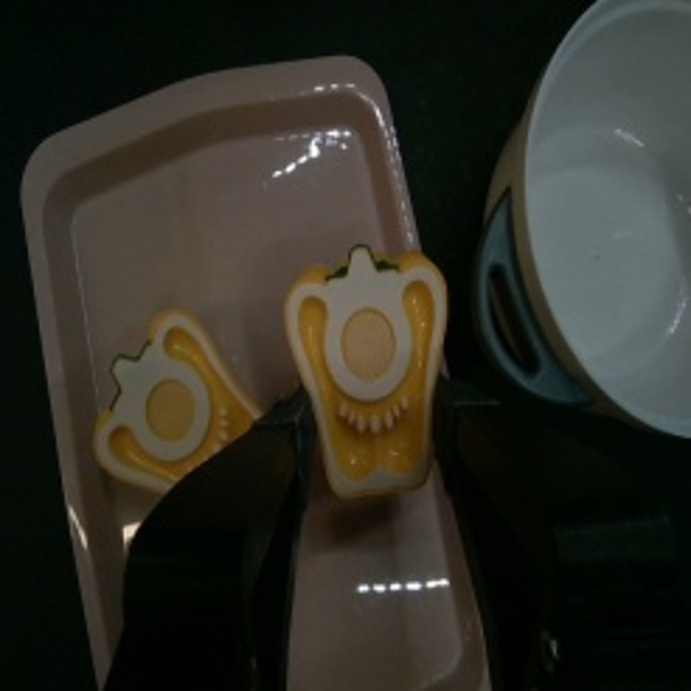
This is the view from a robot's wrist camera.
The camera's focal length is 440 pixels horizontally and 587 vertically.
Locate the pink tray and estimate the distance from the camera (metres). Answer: x=158, y=214, 0.206 m
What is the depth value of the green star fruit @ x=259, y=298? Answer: I can't tell, because I don't see any green star fruit.
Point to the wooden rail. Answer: I can't see the wooden rail here.
